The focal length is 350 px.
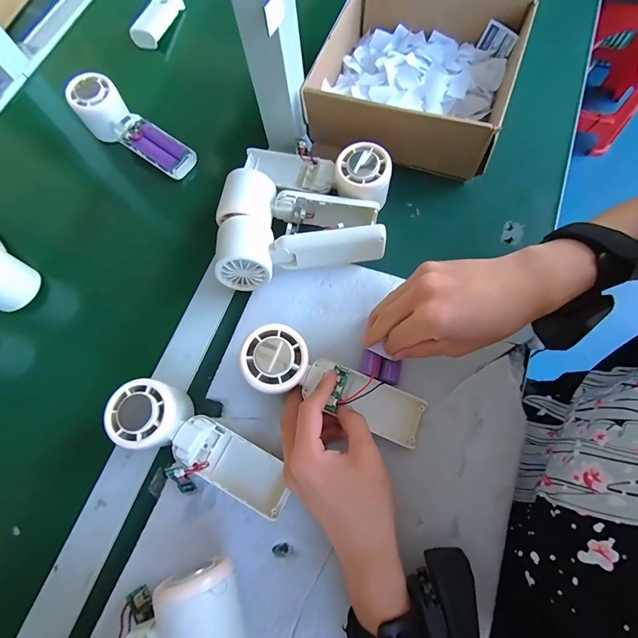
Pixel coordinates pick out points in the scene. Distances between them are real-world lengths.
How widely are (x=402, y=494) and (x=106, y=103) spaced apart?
536 millimetres

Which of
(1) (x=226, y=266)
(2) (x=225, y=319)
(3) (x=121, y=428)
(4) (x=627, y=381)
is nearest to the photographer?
(4) (x=627, y=381)

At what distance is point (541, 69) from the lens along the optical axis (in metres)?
0.418

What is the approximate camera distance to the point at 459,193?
1.312ft

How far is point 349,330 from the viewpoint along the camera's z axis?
13.29 inches

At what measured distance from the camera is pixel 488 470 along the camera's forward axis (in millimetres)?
292

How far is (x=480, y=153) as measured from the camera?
1.157ft

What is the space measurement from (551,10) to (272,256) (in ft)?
2.271

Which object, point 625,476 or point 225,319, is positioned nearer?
point 625,476

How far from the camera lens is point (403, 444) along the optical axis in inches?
11.53

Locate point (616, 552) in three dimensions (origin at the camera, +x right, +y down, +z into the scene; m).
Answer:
(0.182, 0.143, 0.212)

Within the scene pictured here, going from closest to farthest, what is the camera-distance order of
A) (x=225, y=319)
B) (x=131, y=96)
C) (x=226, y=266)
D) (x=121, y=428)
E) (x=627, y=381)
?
(x=627, y=381), (x=121, y=428), (x=226, y=266), (x=225, y=319), (x=131, y=96)

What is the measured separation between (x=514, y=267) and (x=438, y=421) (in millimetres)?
142

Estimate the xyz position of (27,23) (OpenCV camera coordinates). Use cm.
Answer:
(-47.5, -48.2, 56.5)

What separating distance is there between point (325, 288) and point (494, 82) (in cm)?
32.0

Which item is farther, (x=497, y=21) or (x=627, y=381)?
(x=497, y=21)

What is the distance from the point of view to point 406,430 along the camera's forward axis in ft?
0.975

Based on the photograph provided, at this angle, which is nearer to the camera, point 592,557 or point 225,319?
point 592,557

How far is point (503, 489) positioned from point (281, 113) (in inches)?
16.53

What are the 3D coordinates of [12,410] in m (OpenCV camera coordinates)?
(-0.727, 0.218, 0.822)

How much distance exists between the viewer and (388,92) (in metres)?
0.403

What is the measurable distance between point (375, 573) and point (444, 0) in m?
0.584

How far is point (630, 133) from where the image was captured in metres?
1.319
